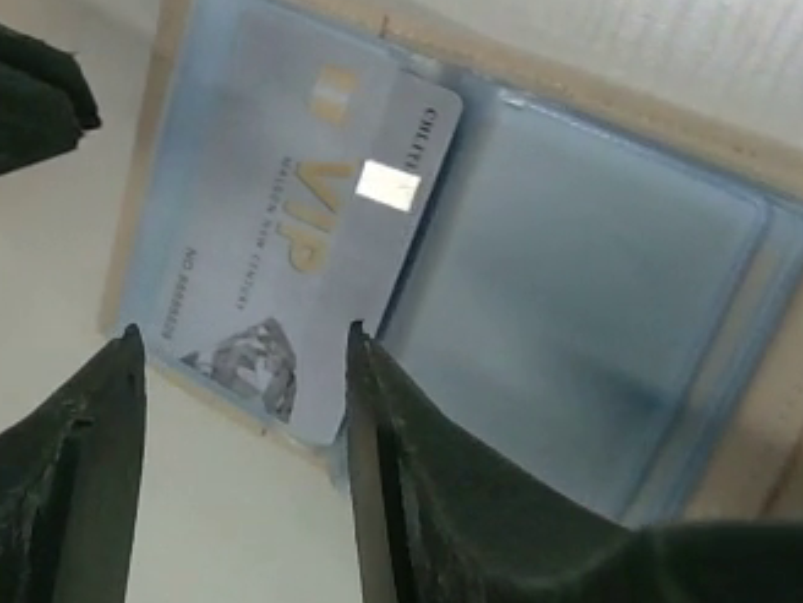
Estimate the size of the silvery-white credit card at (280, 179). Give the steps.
Actual size ≈ 9.9 cm
Endpoints: (201, 383), (340, 26)
Size in pixels = √((340 − 201)² + (383 − 26)²) = 383 px
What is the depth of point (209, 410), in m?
0.252
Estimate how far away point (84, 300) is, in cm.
28.0
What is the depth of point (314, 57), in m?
0.221
